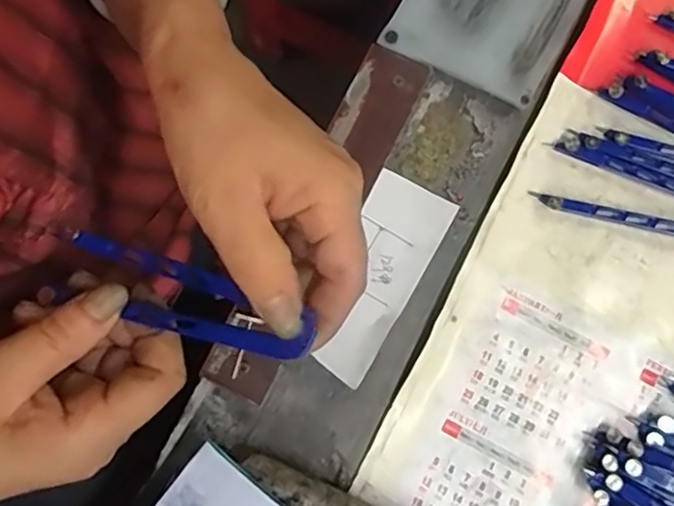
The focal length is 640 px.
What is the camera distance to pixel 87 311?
0.27 metres

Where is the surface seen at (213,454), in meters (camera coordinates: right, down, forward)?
(-0.055, 0.091, 0.314)

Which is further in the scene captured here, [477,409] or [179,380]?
[477,409]

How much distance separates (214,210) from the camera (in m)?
0.24

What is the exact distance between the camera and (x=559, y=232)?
0.34 meters

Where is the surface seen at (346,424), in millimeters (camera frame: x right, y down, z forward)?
(7, 88, 348)

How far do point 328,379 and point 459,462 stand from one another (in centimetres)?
8.1

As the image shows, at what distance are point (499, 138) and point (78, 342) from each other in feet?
0.76

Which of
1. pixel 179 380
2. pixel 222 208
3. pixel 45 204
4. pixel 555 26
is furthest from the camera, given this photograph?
pixel 555 26

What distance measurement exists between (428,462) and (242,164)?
19.3cm

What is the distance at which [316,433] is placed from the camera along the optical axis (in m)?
0.35

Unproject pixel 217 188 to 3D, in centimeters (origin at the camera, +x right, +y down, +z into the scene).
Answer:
(-4.2, -2.5, 23.7)

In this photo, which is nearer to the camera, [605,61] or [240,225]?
[240,225]

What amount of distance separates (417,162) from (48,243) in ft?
0.63

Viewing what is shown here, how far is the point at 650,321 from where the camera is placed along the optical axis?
333mm

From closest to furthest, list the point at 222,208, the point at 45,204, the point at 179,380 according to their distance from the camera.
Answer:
the point at 222,208 < the point at 179,380 < the point at 45,204

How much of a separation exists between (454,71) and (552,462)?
21.6cm

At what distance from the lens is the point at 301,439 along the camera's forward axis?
1.144 feet

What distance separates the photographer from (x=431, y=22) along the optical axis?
34.8cm

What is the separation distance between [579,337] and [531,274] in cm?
4.1

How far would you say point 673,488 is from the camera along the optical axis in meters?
0.30

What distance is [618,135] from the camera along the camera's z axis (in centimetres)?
33.3
